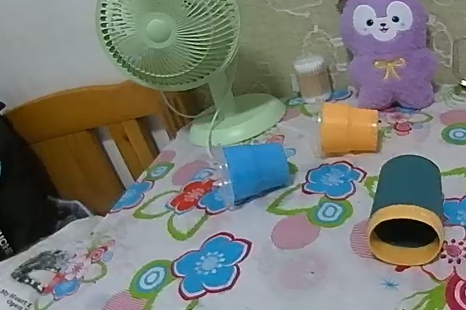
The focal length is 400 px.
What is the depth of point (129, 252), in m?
0.47
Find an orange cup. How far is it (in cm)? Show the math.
Pixel: (346, 127)
Endpoints: (319, 129), (379, 129)
Span in pixels = 379 − 319 = 60 px
Physical span ≈ 7.5 cm
Distance = focal length × physical span ÷ span in pixels = 400 × 7.5 ÷ 60 = 50.0 cm
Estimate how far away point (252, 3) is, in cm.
64.7
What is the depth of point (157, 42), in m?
0.50
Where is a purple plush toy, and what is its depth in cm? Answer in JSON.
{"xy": [393, 66], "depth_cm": 54.2}
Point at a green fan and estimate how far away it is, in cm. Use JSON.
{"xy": [166, 8], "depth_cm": 48.0}
